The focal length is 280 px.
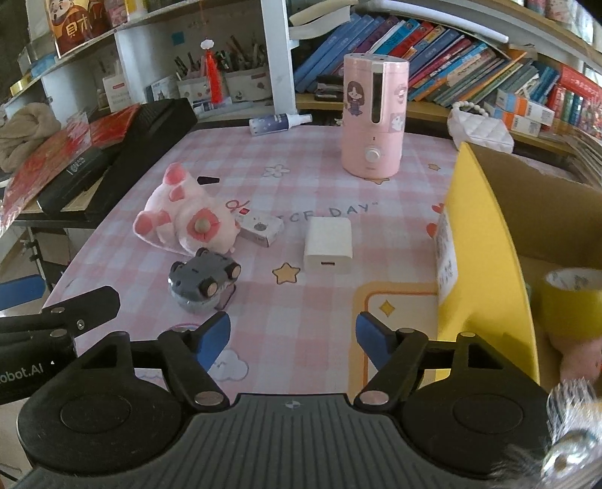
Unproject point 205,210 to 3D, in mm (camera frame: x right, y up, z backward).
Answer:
(-76, 35, -243)

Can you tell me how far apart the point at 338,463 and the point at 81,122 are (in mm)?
839

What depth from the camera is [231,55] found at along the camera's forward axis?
0.59m

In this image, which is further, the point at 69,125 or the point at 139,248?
the point at 69,125

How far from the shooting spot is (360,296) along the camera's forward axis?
0.777 feet

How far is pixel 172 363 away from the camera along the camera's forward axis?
0.07 metres

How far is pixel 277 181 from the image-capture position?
0.37m

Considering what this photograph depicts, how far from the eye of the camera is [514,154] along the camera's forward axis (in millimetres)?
405

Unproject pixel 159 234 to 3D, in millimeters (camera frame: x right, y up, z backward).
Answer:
(-122, 14, -243)

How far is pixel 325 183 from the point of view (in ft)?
1.18

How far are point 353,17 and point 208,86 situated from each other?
40.1 cm

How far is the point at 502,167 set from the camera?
188 mm

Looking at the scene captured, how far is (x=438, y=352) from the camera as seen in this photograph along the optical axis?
80 mm

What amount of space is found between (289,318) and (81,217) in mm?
397

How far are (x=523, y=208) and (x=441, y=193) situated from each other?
0.451 ft

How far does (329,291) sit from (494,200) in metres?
0.15

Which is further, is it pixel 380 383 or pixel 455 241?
pixel 455 241

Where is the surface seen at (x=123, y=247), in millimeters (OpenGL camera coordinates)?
(-208, 3, -307)

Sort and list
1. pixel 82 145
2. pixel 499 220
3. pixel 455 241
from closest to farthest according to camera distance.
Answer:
pixel 499 220, pixel 455 241, pixel 82 145

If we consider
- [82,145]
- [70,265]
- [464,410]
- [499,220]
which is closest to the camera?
[464,410]

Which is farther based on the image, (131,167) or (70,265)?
(131,167)

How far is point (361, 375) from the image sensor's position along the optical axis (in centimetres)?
18.7

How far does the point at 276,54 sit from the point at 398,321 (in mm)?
469
